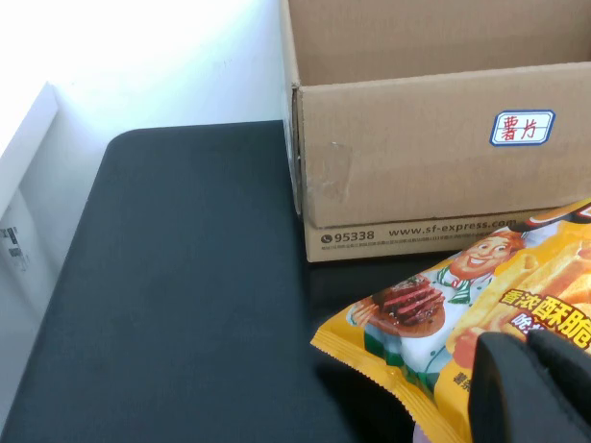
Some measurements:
Between the surface at column 421, row 379 and the surface at column 262, row 404, the object deeper in the scene is the surface at column 262, row 404.
Going straight from the surface at column 421, row 379 to the yellow bag seen at column 446, row 307 covers 45 millimetres.
The straight-line distance between the surface at column 206, row 195 and the surface at column 215, row 175 is 33 millimetres.
Looking at the yellow bag seen at column 446, row 307 and the surface at column 206, row 195, what sits nearer the lens is the yellow bag seen at column 446, row 307.
